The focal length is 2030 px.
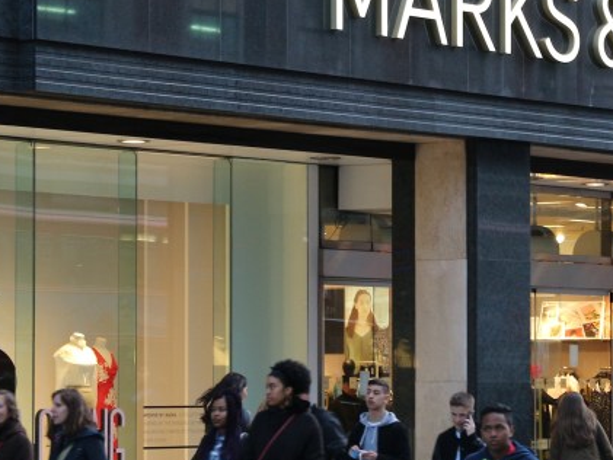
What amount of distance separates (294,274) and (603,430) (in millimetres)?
3733

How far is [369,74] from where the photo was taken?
18.3 m

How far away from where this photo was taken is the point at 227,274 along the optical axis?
2003 cm

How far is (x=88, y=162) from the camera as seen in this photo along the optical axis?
19115 mm

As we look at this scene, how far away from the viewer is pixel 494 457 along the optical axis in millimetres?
11469

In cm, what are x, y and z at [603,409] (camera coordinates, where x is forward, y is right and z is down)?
(2313, 341, 207)

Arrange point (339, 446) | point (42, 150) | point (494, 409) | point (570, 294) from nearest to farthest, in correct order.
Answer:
point (494, 409)
point (339, 446)
point (42, 150)
point (570, 294)

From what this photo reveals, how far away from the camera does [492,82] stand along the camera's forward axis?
19329 mm

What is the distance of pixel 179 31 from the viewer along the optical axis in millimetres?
17072

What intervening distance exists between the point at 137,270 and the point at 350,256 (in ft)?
7.86

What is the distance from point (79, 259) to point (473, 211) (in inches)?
148

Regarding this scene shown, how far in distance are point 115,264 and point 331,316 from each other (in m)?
2.47

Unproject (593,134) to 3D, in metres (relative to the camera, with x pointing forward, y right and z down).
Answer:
(20.27, 2.88, -0.96)

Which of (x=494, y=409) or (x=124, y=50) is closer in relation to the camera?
(x=494, y=409)

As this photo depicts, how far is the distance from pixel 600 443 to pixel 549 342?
278 cm

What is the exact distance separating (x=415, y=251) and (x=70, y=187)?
3381 mm

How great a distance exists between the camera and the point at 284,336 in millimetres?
20334

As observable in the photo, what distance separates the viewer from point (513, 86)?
19.5 meters

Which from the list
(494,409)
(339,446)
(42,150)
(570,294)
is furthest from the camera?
(570,294)

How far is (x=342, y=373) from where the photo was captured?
2063 centimetres

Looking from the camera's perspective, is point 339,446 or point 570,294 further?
point 570,294

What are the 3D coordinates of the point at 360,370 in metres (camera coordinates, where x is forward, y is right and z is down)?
(20.73, 0.55, 1.44)

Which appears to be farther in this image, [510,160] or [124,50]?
[510,160]
